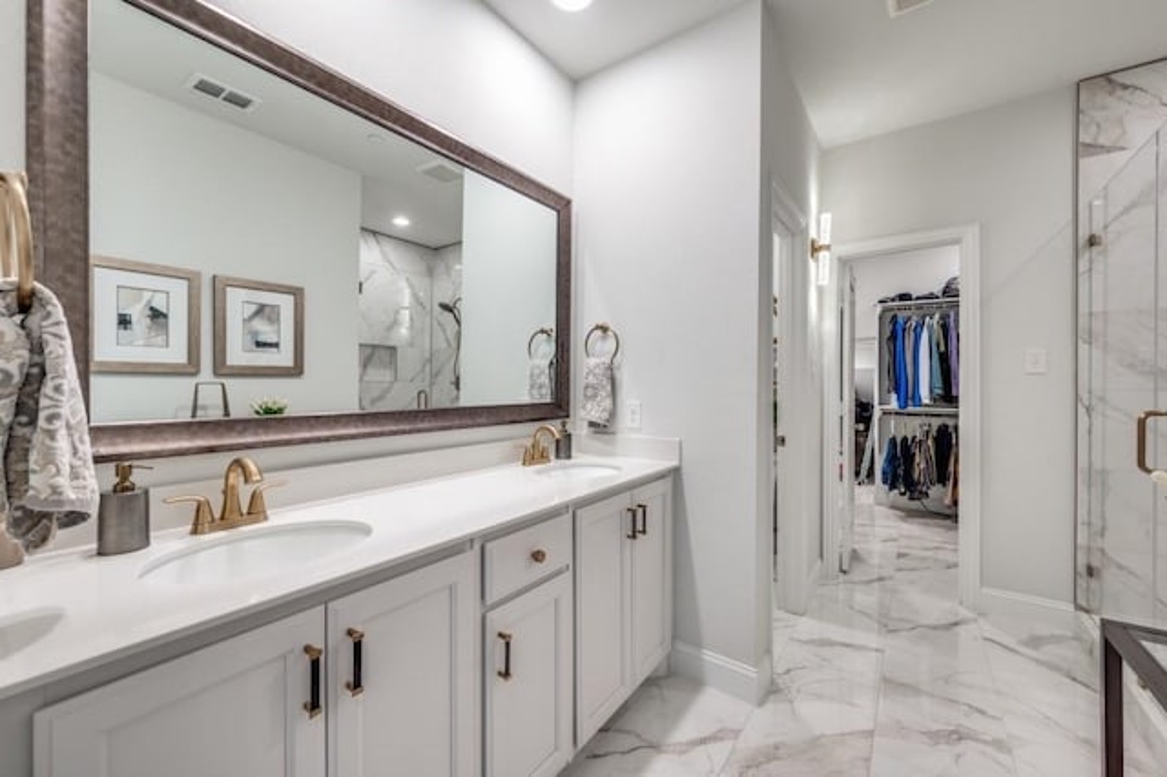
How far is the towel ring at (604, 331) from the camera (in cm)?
226.4
